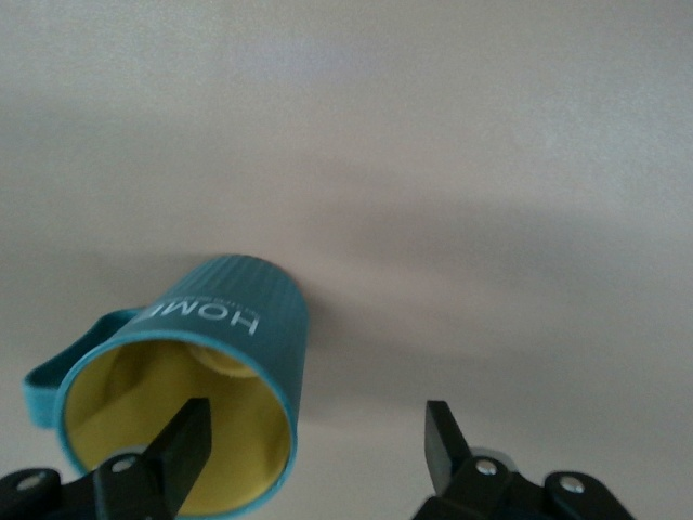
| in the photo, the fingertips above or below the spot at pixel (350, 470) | Above. |
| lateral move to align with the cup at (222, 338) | Left by 1.2 inches. |
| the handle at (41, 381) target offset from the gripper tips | Left by 4.3 inches / up by 0.5 inches / forward by 0.0 inches. |
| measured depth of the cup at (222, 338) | 5.5 inches. |
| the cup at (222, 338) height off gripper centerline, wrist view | Up by 1.4 inches. |
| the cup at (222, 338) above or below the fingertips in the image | Above. |
